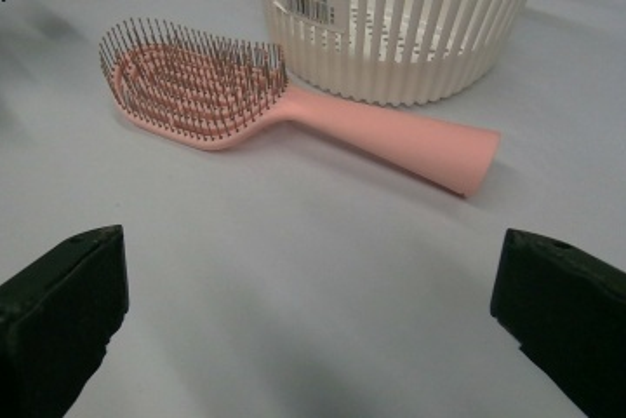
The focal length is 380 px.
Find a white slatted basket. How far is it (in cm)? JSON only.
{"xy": [395, 53], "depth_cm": 18.4}
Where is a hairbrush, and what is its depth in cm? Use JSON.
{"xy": [202, 89], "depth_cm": 22.5}
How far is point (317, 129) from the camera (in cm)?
19.2
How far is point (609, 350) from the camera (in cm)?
6.4
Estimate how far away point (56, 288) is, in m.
0.06
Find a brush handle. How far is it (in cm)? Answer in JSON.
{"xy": [440, 150], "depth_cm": 16.6}
